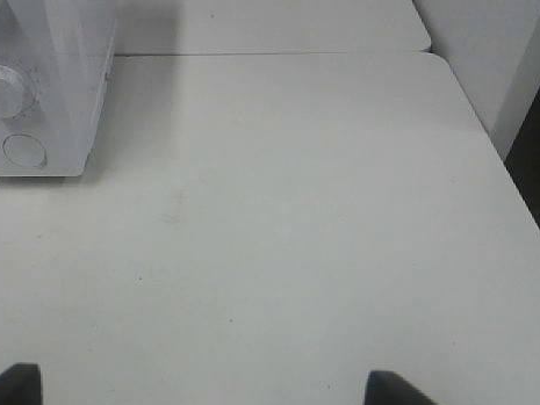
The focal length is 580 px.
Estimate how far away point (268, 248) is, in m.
0.465
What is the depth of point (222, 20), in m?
0.722
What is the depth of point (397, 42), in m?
0.681
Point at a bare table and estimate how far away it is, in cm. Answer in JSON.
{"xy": [301, 257], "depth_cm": 45.9}
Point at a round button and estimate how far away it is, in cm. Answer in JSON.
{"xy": [23, 150], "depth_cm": 49.3}
